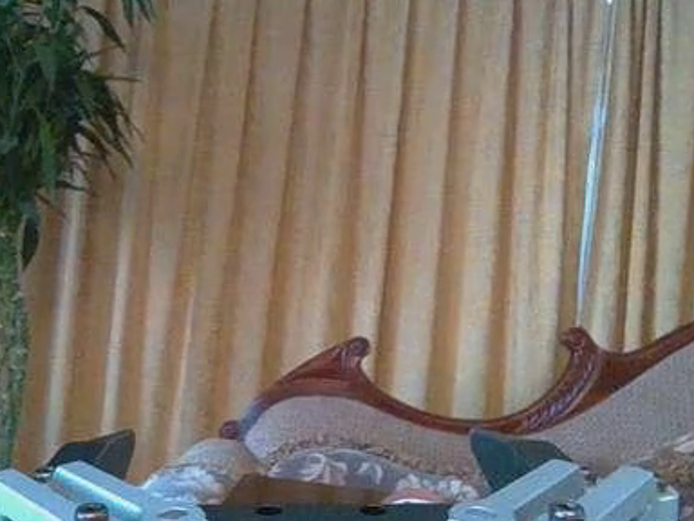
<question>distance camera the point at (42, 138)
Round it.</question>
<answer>171 centimeters</answer>
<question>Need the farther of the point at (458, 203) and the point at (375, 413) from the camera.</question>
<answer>the point at (458, 203)</answer>
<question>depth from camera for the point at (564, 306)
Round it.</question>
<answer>239 centimeters</answer>
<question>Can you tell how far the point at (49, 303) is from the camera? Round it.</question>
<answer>242 centimeters</answer>
